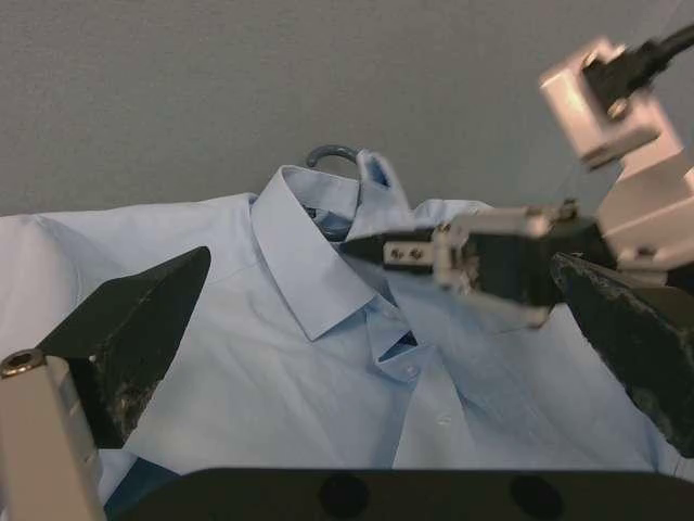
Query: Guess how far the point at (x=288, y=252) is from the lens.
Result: 271 mm from the camera.
